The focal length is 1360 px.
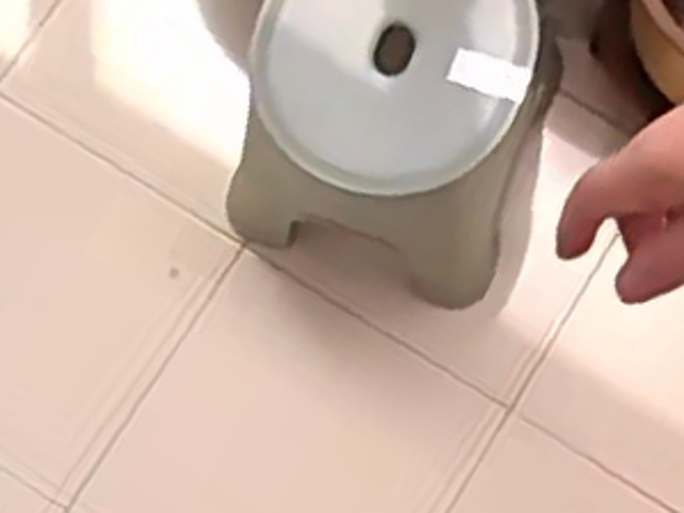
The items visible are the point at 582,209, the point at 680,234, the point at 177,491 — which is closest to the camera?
the point at 680,234

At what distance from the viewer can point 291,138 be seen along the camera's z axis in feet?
3.62

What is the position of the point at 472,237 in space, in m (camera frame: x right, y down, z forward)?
(0.120, -0.018, 1.245)

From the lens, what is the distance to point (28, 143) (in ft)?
4.48

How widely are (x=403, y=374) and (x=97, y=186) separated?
35.7 cm

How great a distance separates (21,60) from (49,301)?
0.25m

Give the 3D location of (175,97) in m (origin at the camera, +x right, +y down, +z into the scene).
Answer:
(-0.169, -0.161, 1.391)

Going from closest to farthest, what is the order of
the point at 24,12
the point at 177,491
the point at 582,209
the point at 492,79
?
the point at 582,209
the point at 492,79
the point at 177,491
the point at 24,12

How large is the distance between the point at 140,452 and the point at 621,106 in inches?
22.86

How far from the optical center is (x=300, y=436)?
128.7cm

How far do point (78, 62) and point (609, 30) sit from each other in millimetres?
543

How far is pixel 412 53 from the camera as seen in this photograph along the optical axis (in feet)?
3.71

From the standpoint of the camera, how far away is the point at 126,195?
1.35 metres

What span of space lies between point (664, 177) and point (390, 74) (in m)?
0.68

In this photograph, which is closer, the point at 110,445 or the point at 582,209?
the point at 582,209

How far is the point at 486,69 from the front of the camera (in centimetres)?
111.7

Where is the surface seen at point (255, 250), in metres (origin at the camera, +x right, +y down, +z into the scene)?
(-0.084, -0.005, 1.320)

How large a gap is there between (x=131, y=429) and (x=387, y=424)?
24.1cm

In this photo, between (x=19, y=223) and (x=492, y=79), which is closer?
(x=492, y=79)

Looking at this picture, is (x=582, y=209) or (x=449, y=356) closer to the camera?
(x=582, y=209)

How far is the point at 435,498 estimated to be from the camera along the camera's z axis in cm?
126.7

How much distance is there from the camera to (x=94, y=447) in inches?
50.19

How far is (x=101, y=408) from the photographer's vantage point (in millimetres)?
1289
